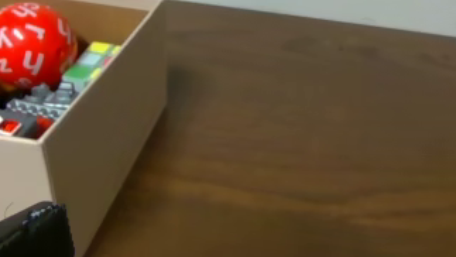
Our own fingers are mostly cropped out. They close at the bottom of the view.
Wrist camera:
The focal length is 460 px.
Prompt: Distance from the jaw tips to the ball along the approach axis (cm)? Digits only.
Response: 22.2

Prompt: Relative to where the hand is now, is the ball left or right?
Response: left

